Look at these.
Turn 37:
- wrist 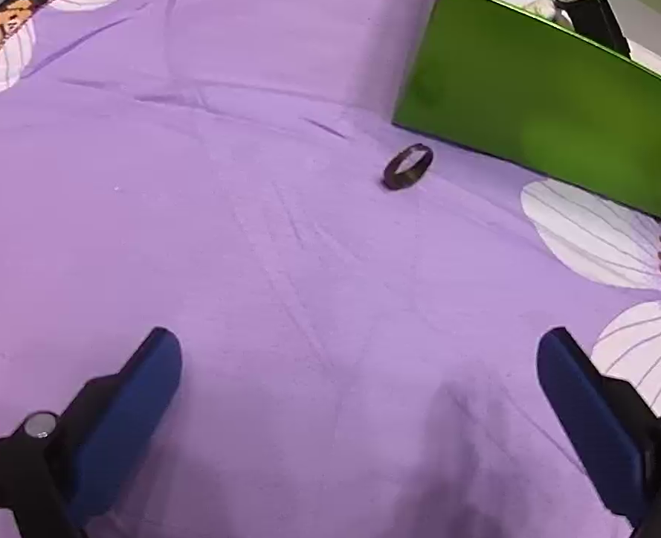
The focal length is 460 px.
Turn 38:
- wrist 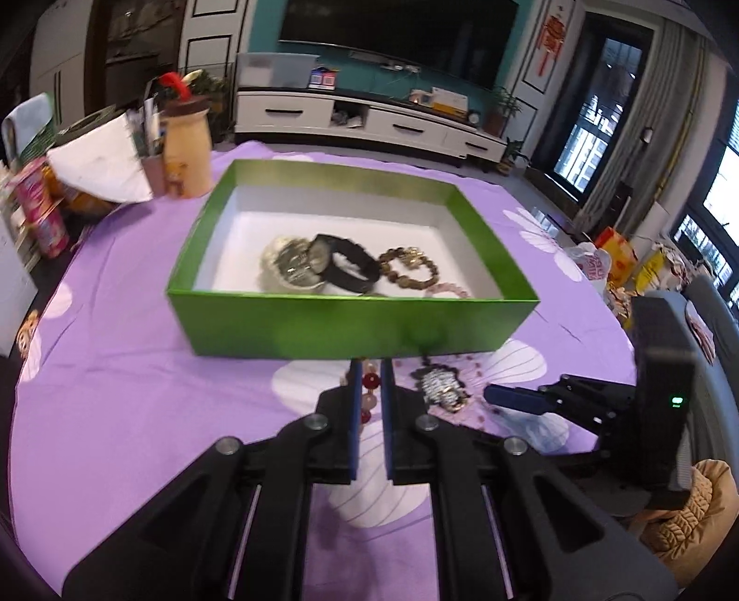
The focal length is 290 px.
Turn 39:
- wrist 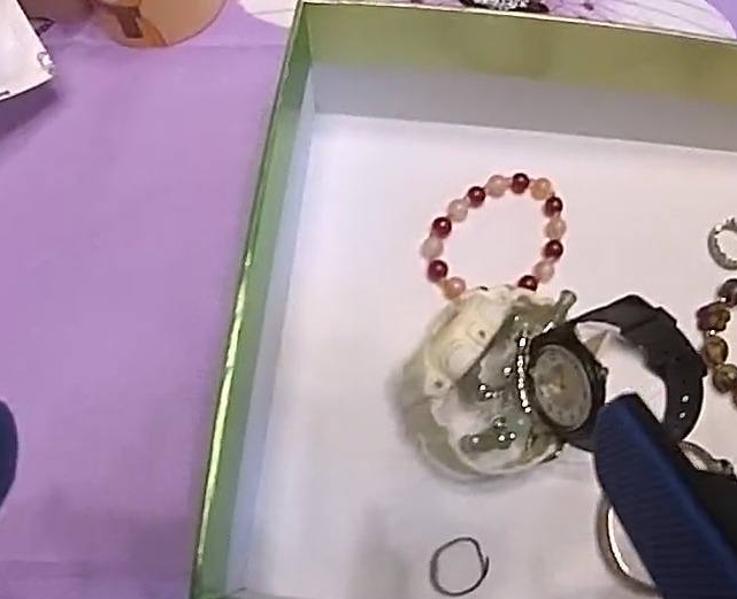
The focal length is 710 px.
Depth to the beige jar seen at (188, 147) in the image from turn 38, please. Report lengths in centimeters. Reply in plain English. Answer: From where the picture was taken, the beige jar seen at (188, 147) in the image from turn 38 is about 27.2 centimetres away.
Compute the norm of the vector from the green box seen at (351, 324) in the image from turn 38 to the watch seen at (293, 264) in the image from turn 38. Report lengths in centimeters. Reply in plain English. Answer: The green box seen at (351, 324) in the image from turn 38 and the watch seen at (293, 264) in the image from turn 38 are 8.8 centimetres apart.
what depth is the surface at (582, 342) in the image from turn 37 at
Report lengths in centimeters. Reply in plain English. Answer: The depth of the surface at (582, 342) in the image from turn 37 is 15.8 centimetres.
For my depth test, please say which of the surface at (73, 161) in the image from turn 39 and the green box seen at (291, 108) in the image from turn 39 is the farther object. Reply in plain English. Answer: Of the surface at (73, 161) in the image from turn 39 and the green box seen at (291, 108) in the image from turn 39, the one farther from the camera is the surface at (73, 161) in the image from turn 39.
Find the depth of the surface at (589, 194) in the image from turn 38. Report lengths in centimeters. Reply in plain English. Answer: The image puts the surface at (589, 194) in the image from turn 38 at a depth of 182.8 centimetres.
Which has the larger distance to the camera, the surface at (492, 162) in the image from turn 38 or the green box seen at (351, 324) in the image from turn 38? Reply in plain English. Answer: Between the green box seen at (351, 324) in the image from turn 38 and the surface at (492, 162) in the image from turn 38, the one that lies farther from the camera is the surface at (492, 162) in the image from turn 38.
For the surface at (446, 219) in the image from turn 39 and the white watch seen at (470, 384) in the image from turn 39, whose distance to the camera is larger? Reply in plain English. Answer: When the surface at (446, 219) in the image from turn 39 and the white watch seen at (470, 384) in the image from turn 39 are compared by camera distance, the farther is the surface at (446, 219) in the image from turn 39.
